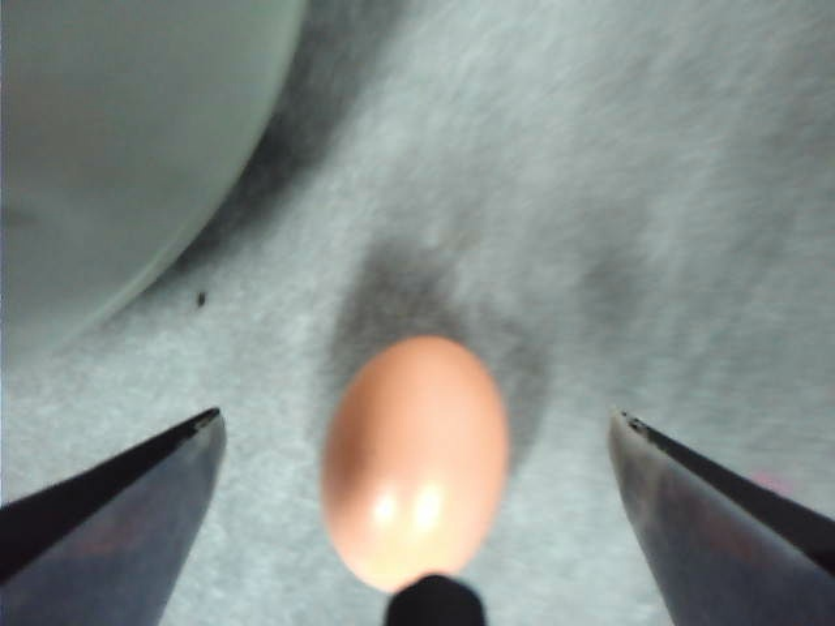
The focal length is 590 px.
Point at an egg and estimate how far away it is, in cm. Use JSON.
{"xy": [415, 446], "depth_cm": 12.5}
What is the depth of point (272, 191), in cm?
16.6
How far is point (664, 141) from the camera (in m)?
0.152
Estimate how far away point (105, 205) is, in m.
0.130
